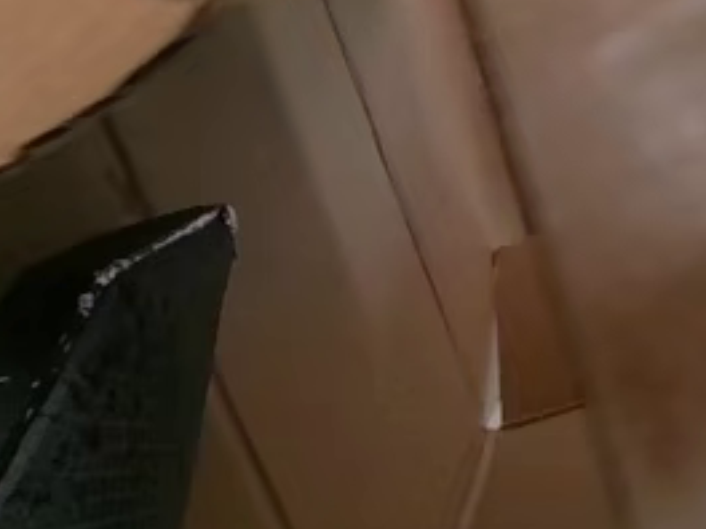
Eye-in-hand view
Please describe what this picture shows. It is a close-up of brown, cardboard-like surfaces with seams and a small flap or cutout, with a dark, worn-edged object at the lower left.
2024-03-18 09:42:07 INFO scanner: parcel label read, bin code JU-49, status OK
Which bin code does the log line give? The bin code is JU-49.
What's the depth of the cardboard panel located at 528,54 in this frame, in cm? 7.0 cm
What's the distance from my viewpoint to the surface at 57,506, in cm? 6.7 cm
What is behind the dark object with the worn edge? Brown, cardboard-like surfaces are behind it.
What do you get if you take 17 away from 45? Taking 17 away from 45 leaves 28.
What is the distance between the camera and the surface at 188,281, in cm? 8.7 cm
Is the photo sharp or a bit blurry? It is a bit blurry, with soft detail across much of the view.
